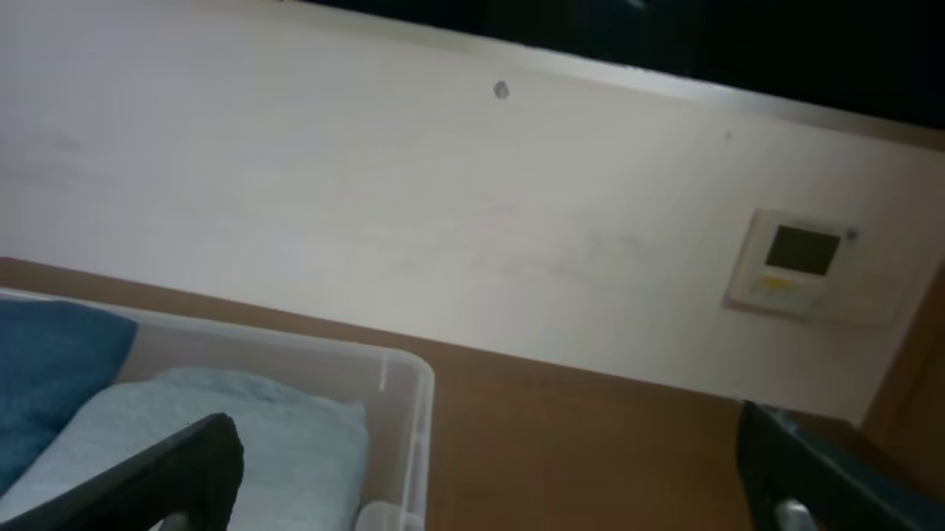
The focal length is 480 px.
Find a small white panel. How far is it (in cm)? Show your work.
Location: (806, 258)
Endpoints: (743, 246), (836, 278)
Apparent size = √((836 − 743)² + (278 − 246)²) = 98 px
Real size ≈ 12.7 cm
Depth = focal length × real size / apparent size = 480 × 12.7 / 98 = 62.2 cm
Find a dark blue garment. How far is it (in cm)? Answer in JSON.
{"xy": [43, 369], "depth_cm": 24.2}
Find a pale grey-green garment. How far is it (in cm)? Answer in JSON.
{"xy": [288, 449], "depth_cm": 24.6}
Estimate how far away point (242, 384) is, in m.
0.274
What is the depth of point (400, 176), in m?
0.611
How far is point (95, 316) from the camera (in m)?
0.281
